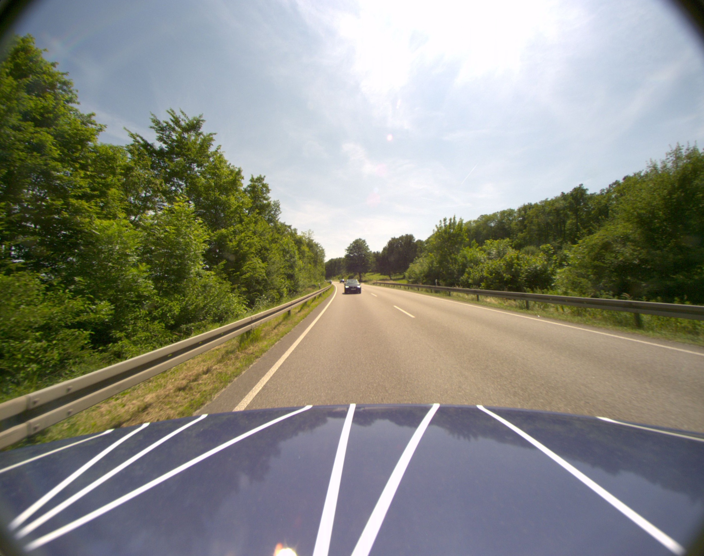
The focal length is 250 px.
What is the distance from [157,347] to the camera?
6396 mm

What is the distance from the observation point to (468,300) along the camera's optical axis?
16.6 meters

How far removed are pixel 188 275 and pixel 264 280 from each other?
8.31 meters

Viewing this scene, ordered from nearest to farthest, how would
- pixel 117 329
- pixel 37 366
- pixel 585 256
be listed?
pixel 37 366 < pixel 117 329 < pixel 585 256

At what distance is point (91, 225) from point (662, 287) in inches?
707

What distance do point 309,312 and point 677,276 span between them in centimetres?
1547

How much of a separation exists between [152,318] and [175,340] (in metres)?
0.84

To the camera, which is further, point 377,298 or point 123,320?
point 377,298

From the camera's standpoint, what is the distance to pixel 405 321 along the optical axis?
9.39 metres

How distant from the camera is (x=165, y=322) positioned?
6.83 meters

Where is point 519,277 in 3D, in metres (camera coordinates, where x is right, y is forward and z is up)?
(11.72, 17.40, 0.21)

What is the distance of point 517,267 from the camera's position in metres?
16.6

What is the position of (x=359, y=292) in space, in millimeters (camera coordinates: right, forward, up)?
(657, 28389, -1377)

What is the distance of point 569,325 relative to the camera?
778 centimetres

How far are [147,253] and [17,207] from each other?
2.55m

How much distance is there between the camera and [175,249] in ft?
25.4

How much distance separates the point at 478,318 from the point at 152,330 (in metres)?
10.5

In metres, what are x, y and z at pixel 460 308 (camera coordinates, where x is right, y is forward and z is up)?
(5.53, 12.74, -1.43)

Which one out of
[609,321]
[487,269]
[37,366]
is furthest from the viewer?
[487,269]

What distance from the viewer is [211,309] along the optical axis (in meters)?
7.88

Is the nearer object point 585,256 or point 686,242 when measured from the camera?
point 686,242

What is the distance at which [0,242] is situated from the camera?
473 centimetres

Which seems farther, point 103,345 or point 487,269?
point 487,269
